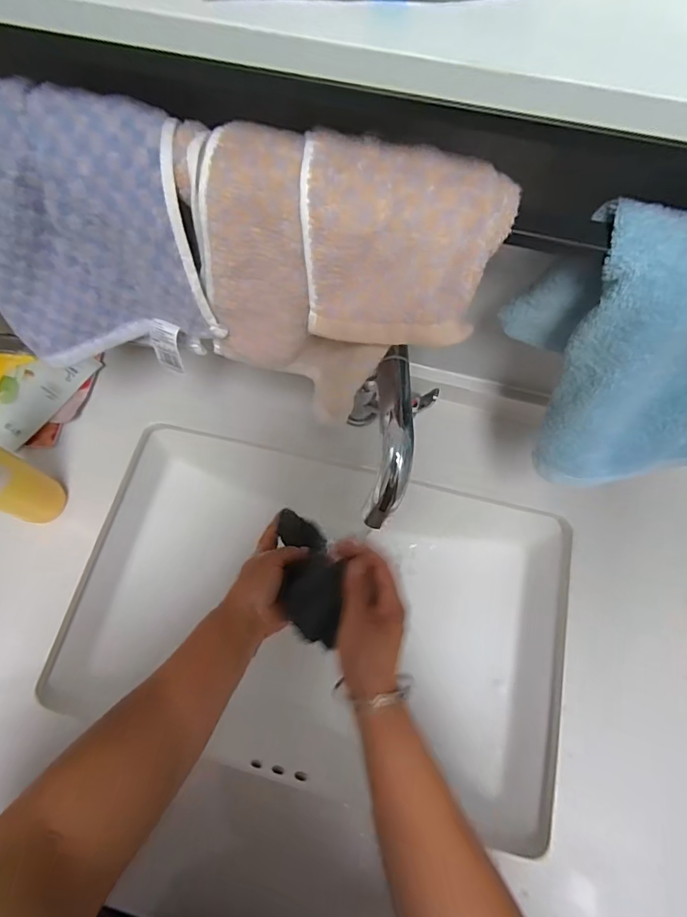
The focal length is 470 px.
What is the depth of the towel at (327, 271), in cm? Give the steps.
Endpoints: (177, 192), (520, 192)
Real span ≈ 22.8 cm
Span in pixels = 520 − 177 = 343 px
Distance from the camera = focal length × real span ÷ span in pixels = 470 × 22.8 ÷ 343 = 31.2 cm
